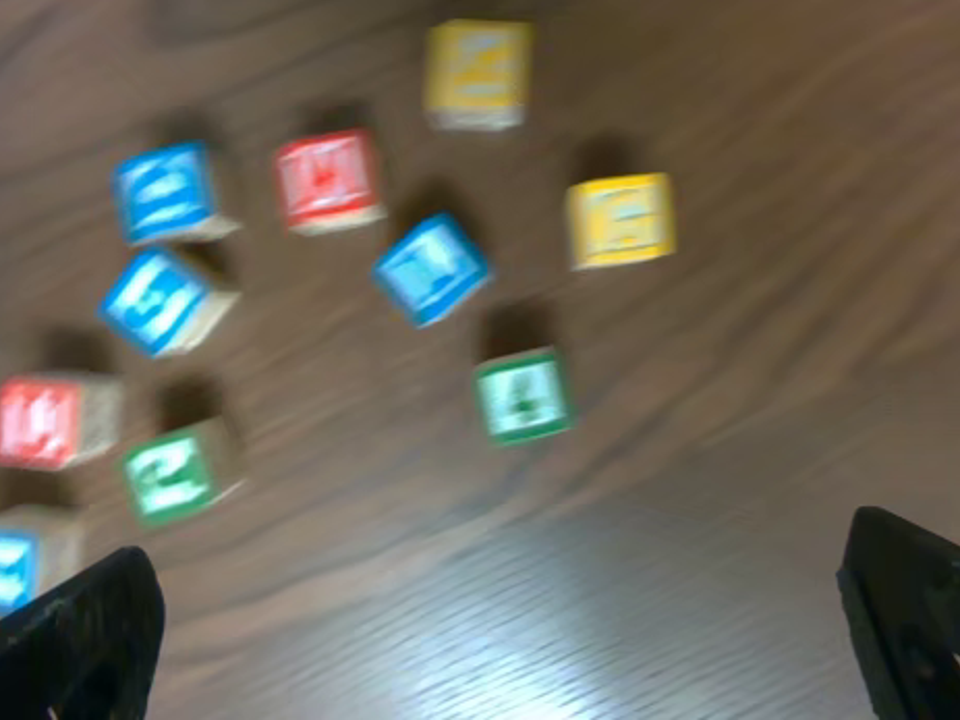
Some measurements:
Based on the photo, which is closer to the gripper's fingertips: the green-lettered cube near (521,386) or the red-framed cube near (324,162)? the green-lettered cube
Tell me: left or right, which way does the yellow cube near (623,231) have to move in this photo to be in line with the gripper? left
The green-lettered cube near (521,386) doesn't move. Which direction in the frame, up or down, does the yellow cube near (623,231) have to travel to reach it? down
